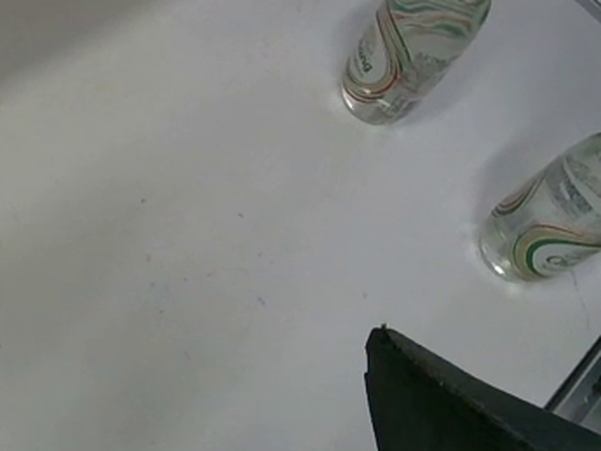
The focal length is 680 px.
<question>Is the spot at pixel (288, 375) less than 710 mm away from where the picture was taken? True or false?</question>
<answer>True.</answer>
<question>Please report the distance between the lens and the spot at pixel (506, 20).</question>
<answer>658 mm.</answer>
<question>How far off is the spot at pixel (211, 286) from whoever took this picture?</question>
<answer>443 mm.</answer>
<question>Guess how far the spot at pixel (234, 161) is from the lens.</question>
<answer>491 mm.</answer>
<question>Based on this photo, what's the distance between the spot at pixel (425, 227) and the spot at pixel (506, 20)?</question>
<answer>249 mm.</answer>
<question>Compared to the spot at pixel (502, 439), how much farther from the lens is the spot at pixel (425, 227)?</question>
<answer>434 mm.</answer>
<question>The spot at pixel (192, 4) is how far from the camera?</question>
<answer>543 mm.</answer>
